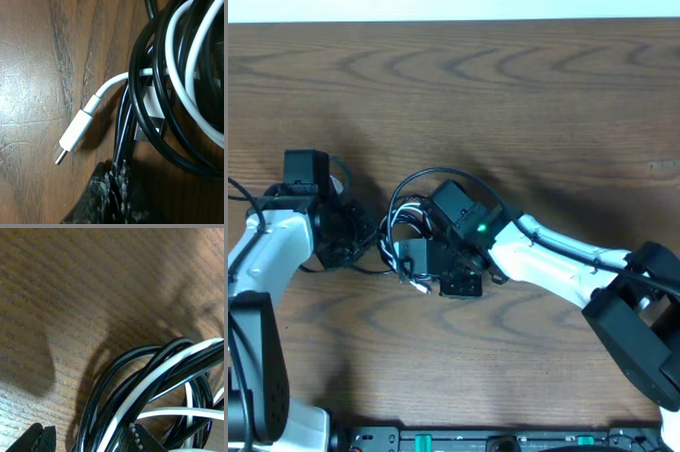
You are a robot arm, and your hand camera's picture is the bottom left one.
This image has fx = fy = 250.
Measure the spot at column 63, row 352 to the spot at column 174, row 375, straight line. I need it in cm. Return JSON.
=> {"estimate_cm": 4.7}
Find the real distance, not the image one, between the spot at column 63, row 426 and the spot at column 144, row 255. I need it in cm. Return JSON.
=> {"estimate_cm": 8.4}
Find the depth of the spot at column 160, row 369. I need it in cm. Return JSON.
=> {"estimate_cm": 10.3}
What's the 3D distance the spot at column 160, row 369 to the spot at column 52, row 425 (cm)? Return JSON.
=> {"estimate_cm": 5.6}
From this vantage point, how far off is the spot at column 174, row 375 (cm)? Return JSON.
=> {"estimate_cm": 10.6}
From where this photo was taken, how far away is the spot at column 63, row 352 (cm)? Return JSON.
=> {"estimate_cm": 10.1}
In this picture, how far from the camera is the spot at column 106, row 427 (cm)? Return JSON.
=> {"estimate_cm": 10.0}
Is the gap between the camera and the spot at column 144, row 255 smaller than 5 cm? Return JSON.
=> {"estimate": false}
